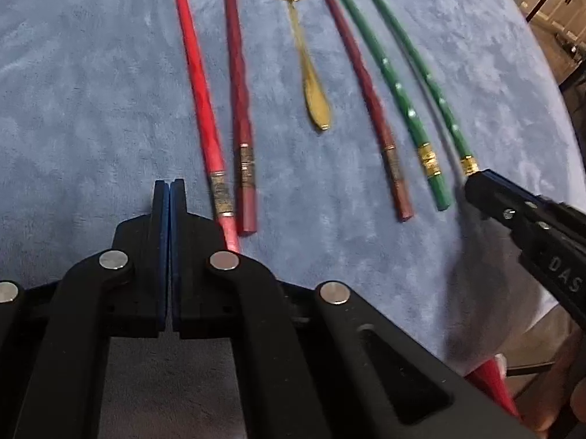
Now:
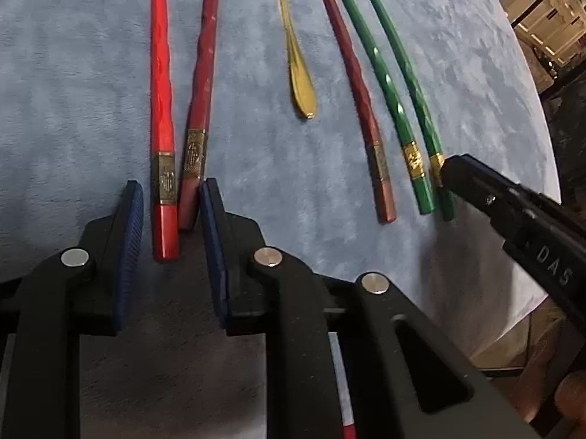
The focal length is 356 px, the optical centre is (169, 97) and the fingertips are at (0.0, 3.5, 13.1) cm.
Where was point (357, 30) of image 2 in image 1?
[367, 43]
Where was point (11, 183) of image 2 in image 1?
[61, 203]
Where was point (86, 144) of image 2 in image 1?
[125, 166]
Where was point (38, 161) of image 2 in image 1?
[84, 183]
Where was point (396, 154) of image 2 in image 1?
[410, 156]
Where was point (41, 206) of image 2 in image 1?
[88, 221]
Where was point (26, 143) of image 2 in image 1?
[72, 168]
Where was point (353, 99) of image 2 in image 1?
[366, 108]
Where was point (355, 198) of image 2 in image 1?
[373, 200]
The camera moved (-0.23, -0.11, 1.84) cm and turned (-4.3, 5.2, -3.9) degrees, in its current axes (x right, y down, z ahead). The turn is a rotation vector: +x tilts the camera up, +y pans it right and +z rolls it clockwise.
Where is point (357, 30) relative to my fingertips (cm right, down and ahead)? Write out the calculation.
Same point in image 1: (367, 43)
Lens distortion: too large to triangulate
Estimated depth ~ 19.2 cm
Right of the camera ~ 11.4 cm
Down from the camera ~ -4.1 cm
Offset = (right, down, depth) - fingertips = (11.4, -4.1, 19.2) - (0.0, 3.5, 13.1) = (11.4, -7.6, 6.1) cm
Between the fingers? no
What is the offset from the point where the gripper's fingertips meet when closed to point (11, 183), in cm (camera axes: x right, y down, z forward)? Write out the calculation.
Same point in image 1: (61, 203)
Lens distortion: noticeable, but triangulation still works here
Without the rotation = (61, 203) rotated by (4.3, -5.2, 3.9) degrees = (21, 169)
Parallax in y = 169 - 183 = -14 px
Pixels from centre = 169 - 97 = 72 px
Depth = (focal length * move down - pixels from centre * move ahead) / parallax = (356 * (-0.11) - 72 * 1.84) / (-14) = (-39.16 - 132.48) / (-14) = -171.64 / (-14) = 12.3 cm
Right of the camera ~ -5.9 cm
Down from the camera ~ 3.2 cm
Offset = (right, down, depth) - fingertips = (-5.9, 3.2, 12.3) - (0.0, 3.5, 13.1) = (-5.9, -0.3, -0.8) cm
Between the fingers? no
